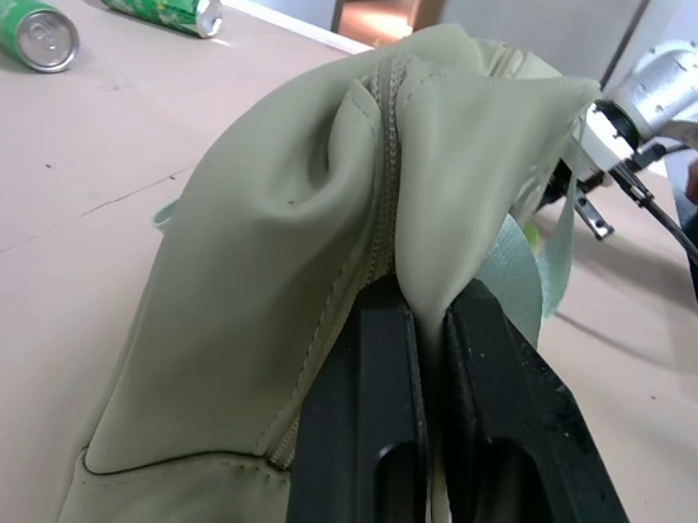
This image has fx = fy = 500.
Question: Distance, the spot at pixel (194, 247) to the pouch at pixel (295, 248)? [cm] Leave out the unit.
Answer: 1.8

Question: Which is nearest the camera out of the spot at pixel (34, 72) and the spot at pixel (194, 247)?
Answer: spot at pixel (194, 247)

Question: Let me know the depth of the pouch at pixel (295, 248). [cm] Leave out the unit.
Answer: 8.7

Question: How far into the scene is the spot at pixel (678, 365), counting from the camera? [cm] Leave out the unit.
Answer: 31.1

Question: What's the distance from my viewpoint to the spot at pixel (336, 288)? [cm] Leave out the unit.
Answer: 9.3

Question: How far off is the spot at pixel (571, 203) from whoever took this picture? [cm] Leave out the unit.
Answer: 24.0

